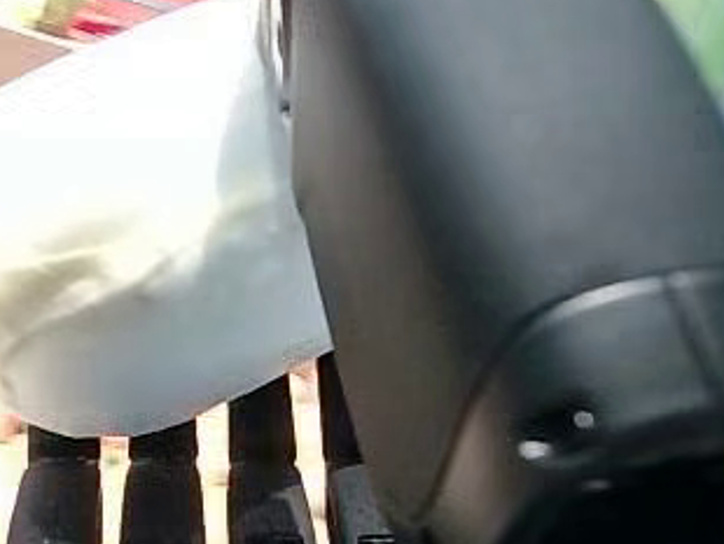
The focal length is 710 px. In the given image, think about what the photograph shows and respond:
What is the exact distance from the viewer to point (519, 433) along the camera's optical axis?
0.06 m

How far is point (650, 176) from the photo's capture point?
0.198 feet

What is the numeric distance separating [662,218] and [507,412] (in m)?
0.02

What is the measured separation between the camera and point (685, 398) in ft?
0.17

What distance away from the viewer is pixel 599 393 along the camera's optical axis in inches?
2.10

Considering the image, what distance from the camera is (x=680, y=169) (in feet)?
0.20

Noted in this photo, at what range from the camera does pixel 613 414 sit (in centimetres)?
5.2

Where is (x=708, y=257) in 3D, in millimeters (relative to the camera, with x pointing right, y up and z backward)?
(24, 1, -57)

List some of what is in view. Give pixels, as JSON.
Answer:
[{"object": "cabbage", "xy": [115, 236]}]

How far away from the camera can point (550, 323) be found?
0.183 feet

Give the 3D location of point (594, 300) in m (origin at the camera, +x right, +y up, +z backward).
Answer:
(0.017, -0.002, -0.056)

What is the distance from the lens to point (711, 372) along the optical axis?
0.173ft
